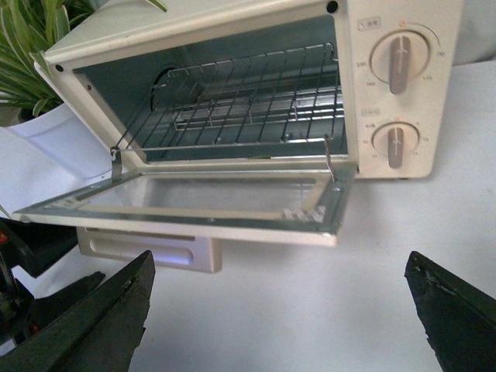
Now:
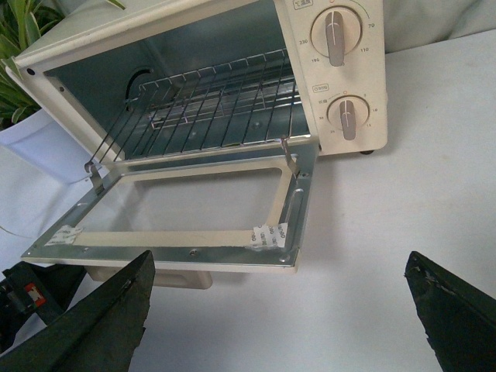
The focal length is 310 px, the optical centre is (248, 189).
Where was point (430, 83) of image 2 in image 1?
[474, 106]
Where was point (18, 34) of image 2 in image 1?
[46, 25]
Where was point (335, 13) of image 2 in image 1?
[404, 39]
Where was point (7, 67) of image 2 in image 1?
[36, 62]
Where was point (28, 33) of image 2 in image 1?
[57, 26]
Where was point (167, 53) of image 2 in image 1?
[195, 52]
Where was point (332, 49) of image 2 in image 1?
[395, 76]
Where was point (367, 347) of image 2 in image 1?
out of view
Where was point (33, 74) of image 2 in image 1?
[62, 70]
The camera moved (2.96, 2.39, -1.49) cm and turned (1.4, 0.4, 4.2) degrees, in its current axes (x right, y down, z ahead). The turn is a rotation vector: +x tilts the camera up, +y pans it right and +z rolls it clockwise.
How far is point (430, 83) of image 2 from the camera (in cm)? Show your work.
Match in image 1: (474, 106)
Lens distortion: small
With the camera's turn undone = (474, 106) rotated by (-1.4, -0.4, -4.2) degrees = (463, 98)
Parallax in x = 463 − 430 = 33 px
Pixels from centre = 463 − 248 = 215 px
Depth = (focal length × move right − pixels from centre × move ahead) ÷ parallax = (310 × 2.96 − 215 × (-1.49)) ÷ 33 = (917.6 − (-320.35)) ÷ 33 = 1237.95 ÷ 33 = 37.5 cm
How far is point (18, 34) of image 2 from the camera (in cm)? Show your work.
Match in image 1: (46, 25)
Lens distortion: small
With the camera's turn undone = (46, 25) rotated by (-1.4, -0.4, -4.2) degrees = (34, 49)
Parallax in x = 34 − 18 = 16 px
Pixels from centre = 34 − 248 = -214 px
Depth = (focal length × move right − pixels from centre × move ahead) ÷ parallax = (310 × 2.96 − (-214) × (-1.49)) ÷ 16 = (917.6 − 318.86) ÷ 16 = 598.74 ÷ 16 = 37.4 cm
